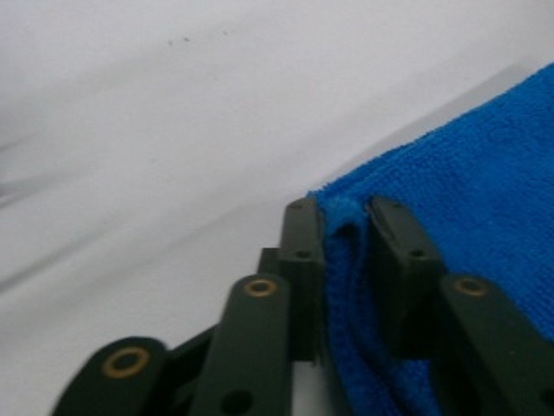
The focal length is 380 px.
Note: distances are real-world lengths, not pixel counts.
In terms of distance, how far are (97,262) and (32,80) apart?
70 millimetres

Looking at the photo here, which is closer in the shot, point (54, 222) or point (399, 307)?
point (399, 307)

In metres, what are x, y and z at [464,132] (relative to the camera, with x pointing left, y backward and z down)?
(-0.056, -0.108, -0.023)

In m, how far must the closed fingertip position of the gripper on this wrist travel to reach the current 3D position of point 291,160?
0.031

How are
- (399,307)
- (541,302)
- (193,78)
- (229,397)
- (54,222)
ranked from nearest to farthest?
(229,397) → (399,307) → (541,302) → (54,222) → (193,78)

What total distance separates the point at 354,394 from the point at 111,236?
0.078 meters

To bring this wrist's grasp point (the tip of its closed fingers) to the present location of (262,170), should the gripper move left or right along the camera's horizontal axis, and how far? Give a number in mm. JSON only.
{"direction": "left", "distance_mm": 23}

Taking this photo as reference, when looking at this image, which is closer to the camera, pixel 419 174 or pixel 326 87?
pixel 419 174

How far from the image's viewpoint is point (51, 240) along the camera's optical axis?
109 mm

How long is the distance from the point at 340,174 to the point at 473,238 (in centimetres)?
4.7

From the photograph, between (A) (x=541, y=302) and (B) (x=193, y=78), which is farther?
(B) (x=193, y=78)

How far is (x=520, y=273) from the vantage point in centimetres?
9.4

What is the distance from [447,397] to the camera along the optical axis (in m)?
0.064

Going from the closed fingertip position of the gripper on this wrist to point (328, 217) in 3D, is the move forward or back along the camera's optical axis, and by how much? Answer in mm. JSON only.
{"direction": "back", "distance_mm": 24}

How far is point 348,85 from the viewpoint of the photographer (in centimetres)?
14.3

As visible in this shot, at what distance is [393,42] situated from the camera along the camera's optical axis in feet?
0.514

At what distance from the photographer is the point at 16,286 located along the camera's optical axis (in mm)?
103

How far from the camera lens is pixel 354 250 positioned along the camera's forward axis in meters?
0.088

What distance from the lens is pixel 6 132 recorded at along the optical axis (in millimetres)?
121

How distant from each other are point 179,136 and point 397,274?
0.285 feet

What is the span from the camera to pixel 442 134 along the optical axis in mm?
106

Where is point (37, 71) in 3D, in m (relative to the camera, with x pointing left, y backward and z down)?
(0.080, -0.132, -0.046)

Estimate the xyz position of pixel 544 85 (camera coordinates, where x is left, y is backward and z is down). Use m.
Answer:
(-0.094, -0.125, -0.043)

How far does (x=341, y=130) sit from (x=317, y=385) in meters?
0.084

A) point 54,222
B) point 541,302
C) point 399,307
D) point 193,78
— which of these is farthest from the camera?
point 193,78

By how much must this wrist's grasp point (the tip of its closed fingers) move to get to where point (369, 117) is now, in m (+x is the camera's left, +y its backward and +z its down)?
(-0.016, -0.026, -0.041)

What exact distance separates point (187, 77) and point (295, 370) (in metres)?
0.104
